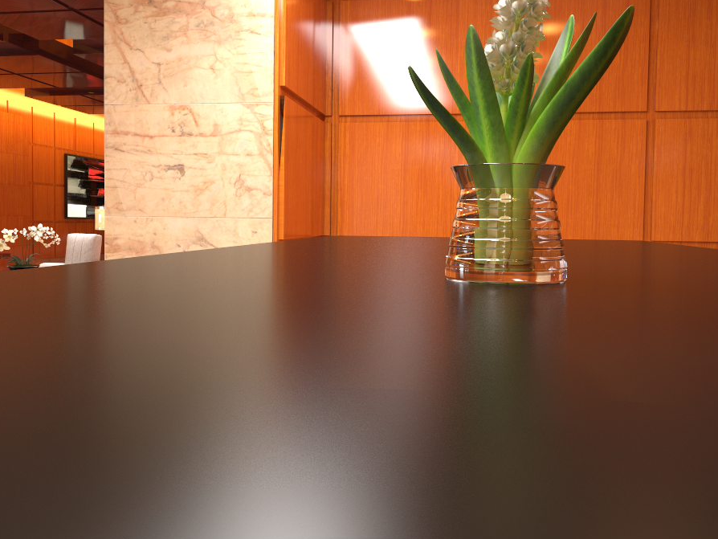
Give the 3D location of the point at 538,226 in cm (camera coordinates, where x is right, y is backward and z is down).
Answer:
(15, -60, -4)

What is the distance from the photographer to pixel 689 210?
4.42 metres

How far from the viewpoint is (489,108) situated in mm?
599

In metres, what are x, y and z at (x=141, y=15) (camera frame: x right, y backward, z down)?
(-1.15, -3.70, -1.34)

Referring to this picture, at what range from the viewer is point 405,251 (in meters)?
1.20

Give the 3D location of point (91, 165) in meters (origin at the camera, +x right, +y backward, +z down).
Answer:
(-6.36, -16.68, -2.46)

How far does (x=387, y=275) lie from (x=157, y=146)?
3.32 metres

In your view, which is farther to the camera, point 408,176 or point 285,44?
point 408,176

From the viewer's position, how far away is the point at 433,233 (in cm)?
466

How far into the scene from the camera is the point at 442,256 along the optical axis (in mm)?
1033

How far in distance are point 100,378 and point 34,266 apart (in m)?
8.14

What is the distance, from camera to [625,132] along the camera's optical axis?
175 inches

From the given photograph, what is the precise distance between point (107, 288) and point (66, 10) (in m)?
7.65

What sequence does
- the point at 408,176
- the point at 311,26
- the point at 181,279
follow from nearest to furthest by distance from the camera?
the point at 181,279 → the point at 311,26 → the point at 408,176

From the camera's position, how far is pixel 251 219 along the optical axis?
369 centimetres

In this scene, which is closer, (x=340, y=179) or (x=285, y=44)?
(x=285, y=44)

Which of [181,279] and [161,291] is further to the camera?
[181,279]

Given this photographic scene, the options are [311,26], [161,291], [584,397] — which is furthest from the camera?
[311,26]

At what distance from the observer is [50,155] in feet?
49.6

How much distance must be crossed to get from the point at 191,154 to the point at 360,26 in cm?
163

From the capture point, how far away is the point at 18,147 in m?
13.8

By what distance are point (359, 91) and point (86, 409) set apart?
4.64 m

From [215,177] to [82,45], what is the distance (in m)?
6.44
